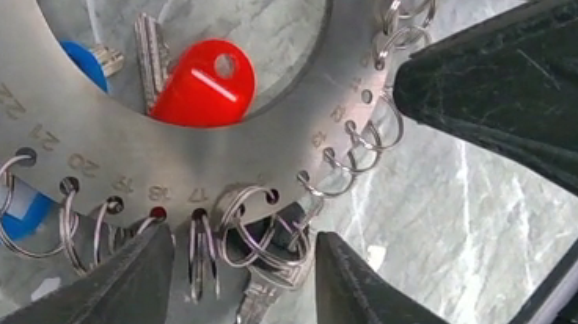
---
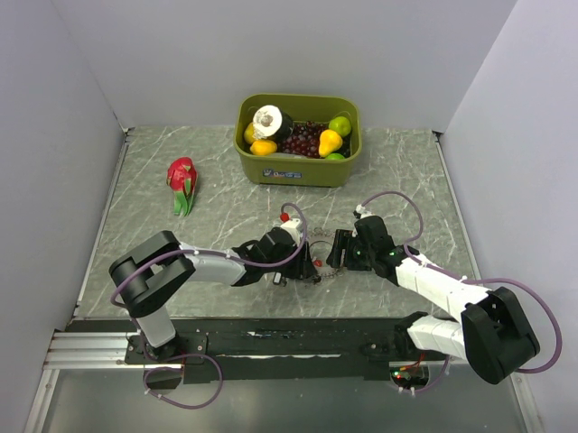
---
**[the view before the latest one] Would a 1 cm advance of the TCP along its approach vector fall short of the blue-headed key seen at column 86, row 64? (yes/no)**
yes

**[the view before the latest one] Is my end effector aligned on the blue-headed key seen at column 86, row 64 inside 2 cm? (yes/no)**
no

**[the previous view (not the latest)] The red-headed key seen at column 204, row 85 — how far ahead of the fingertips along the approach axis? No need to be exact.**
3 cm

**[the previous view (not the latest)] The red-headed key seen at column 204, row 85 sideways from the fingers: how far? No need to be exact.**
left by 1 cm

